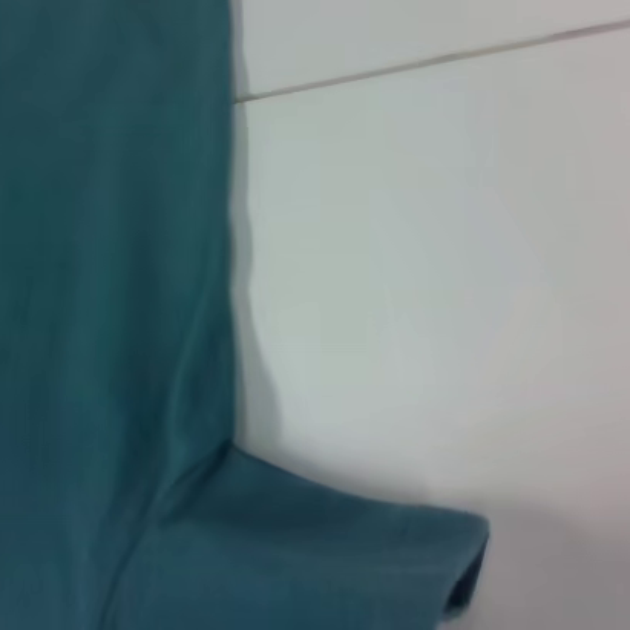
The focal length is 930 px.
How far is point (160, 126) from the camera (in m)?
0.365
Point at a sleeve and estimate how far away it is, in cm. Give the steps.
Location: (259, 549)
Endpoints: (141, 538), (486, 538)
Span in the image = 486 − 141 = 345 px
Real span ≈ 10.0 cm
Distance from the camera = focal length × real span ÷ span in the image = 930 × 10.0 ÷ 345 = 27.0 cm
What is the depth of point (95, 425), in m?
0.308
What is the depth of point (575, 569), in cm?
25.4
